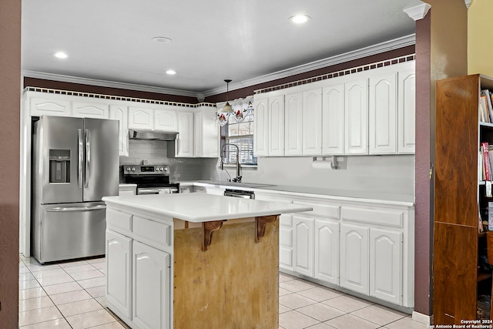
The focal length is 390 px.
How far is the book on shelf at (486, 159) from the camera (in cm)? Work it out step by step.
Opposite edges: (486, 142), (486, 181)
Actual span ~ 28.3 cm
Apparent span = 181 - 142 = 39 px
Distance from the camera = focal length * actual span / apparent span = 390 * 28.3 / 39 = 283.0 cm
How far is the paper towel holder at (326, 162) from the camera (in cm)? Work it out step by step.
Opposite edges: (312, 162), (337, 162)
Actual span ~ 29.1 cm
Apparent span = 337 - 312 = 25 px
Distance from the camera = focal length * actual span / apparent span = 390 * 29.1 / 25 = 454.0 cm
